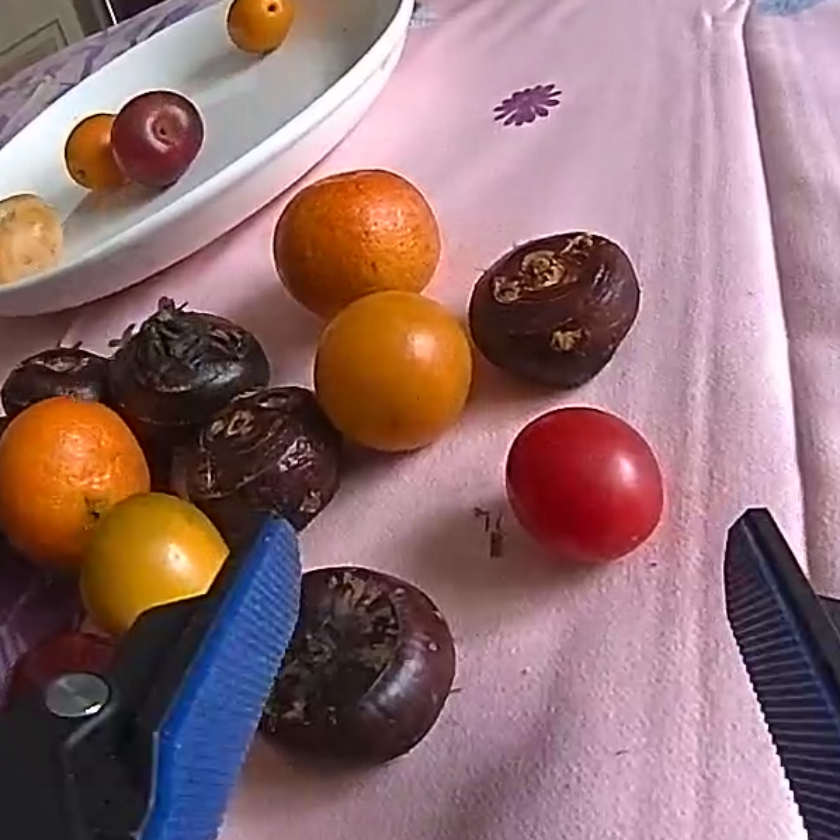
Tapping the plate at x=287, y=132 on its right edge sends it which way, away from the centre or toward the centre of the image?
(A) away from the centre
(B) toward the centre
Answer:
(A) away from the centre
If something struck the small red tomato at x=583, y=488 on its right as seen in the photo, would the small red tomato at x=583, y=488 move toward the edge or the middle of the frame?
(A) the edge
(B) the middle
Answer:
(B) the middle
